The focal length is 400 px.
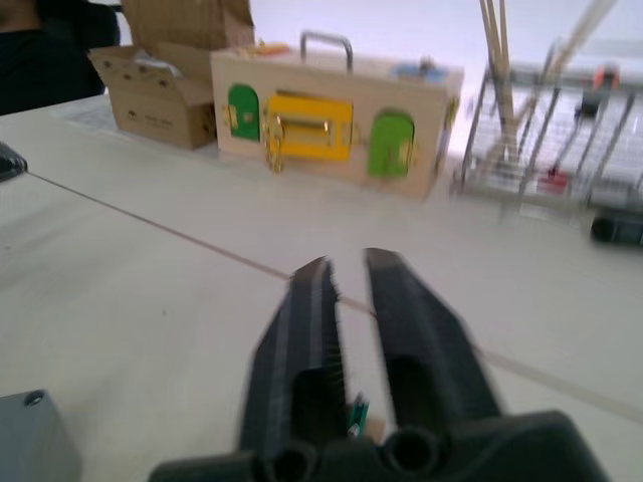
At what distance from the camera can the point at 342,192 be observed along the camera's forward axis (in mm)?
422

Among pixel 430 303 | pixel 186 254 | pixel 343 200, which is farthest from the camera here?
pixel 343 200

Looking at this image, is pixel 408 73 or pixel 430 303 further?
pixel 408 73

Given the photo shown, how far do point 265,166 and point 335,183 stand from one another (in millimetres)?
80

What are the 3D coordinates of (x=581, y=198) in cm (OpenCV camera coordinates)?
(28.2, -4.4, 42.2)

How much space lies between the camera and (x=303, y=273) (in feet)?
0.312

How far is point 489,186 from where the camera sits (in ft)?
1.460

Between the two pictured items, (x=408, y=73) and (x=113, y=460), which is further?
(x=408, y=73)

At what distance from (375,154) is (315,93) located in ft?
0.313

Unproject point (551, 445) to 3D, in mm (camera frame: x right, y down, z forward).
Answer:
(28, 25, 48)

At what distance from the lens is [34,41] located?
81.2cm

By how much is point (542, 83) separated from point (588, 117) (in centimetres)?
5.8

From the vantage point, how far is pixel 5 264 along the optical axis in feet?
0.869

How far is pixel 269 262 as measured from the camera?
0.307 m

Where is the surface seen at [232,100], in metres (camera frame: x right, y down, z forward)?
(-0.111, -0.172, 0.488)

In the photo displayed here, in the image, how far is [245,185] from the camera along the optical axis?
401 millimetres

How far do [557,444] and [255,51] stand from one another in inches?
20.44

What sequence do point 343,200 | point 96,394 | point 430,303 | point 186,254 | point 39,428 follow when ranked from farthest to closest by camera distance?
point 343,200
point 186,254
point 96,394
point 39,428
point 430,303

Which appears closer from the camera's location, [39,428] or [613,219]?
[39,428]

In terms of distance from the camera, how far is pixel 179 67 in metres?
0.520

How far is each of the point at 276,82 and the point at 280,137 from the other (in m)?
0.061

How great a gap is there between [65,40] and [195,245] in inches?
32.74

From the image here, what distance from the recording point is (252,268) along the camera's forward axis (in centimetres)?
29.7
